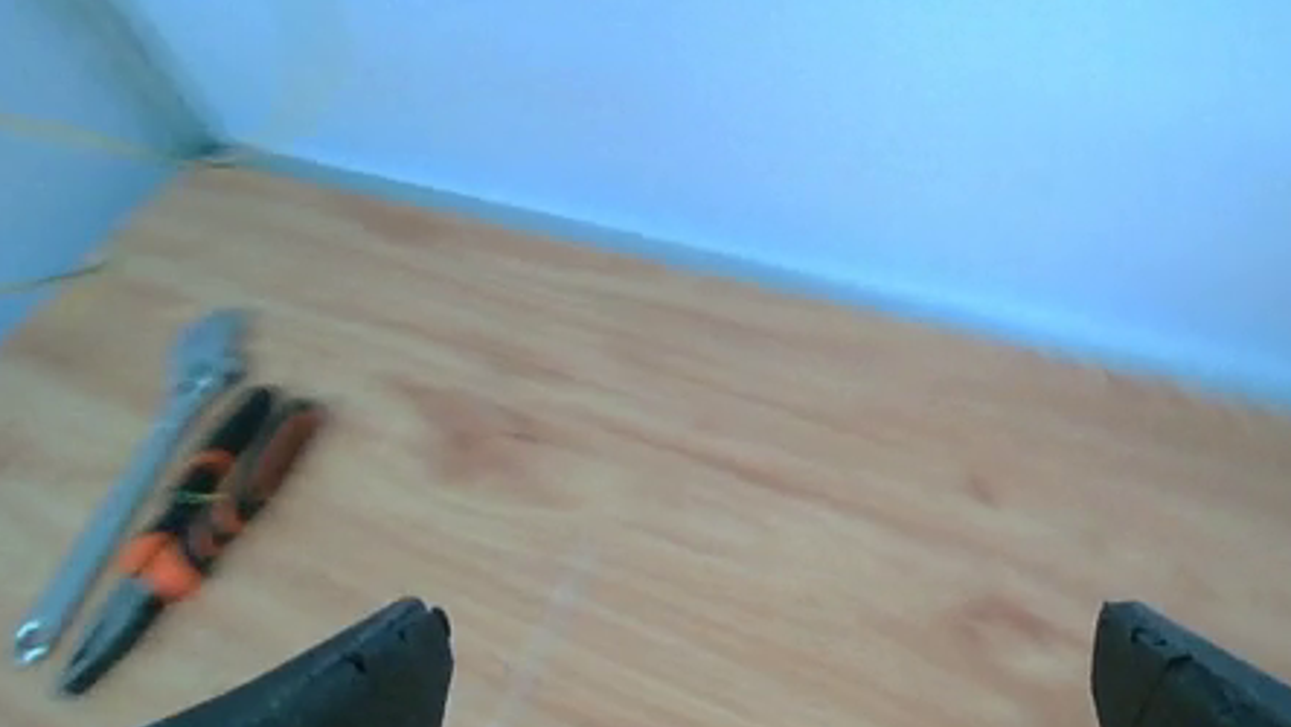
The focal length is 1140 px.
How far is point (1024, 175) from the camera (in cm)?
51.9
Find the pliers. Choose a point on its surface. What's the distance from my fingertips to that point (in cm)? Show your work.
Where the fingertips would meet: at (724, 627), depth ≈ 14.9 cm
Pliers: at (248, 455), depth ≈ 62.7 cm
Forward = object depth − fingertip depth = 62.7 − 14.9 = 47.8 cm
Right of the fingertips ≈ -28.6 cm
Down from the fingertips ≈ -3.2 cm
Total distance = √(forward² + right² + down²) = √(47.8² + (-28.6)² + (-3.2)²) = 55.8 cm
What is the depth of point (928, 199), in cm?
56.3
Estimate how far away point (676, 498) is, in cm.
56.5
